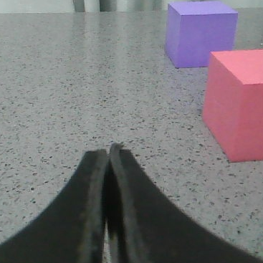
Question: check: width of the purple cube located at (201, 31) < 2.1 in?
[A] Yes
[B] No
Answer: B

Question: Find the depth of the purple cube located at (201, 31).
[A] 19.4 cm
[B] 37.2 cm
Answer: B

